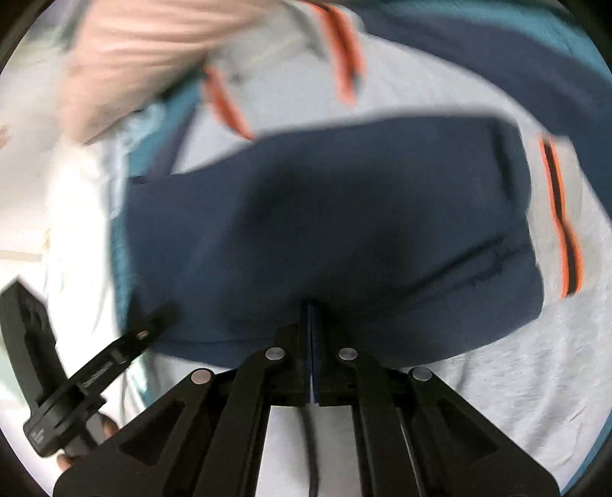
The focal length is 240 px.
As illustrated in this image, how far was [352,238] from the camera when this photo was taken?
0.377 ft

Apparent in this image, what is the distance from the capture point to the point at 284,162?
0.429 feet

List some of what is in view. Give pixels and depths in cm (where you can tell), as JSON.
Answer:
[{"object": "folded navy sleeve", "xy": [325, 214], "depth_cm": 12.1}, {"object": "orange-striped cuff", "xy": [562, 229]}]

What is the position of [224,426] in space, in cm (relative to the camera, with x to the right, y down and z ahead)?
(-2.1, 4.5, 4.5)

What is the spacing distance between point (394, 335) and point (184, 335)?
0.15 metres

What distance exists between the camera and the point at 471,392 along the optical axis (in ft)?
0.29

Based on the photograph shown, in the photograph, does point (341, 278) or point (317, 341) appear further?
point (341, 278)

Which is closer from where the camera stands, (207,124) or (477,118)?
(477,118)

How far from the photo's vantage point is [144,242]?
191mm

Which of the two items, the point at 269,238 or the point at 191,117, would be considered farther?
the point at 191,117

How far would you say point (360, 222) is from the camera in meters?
0.11

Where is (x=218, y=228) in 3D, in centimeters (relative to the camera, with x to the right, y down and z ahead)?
(-6.0, -1.4, 15.3)

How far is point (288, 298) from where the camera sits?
12.9 cm

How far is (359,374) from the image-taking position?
0.07m

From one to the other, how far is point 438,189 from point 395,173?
0.074ft

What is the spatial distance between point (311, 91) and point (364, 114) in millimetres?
46

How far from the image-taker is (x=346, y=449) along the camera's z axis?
12.0cm
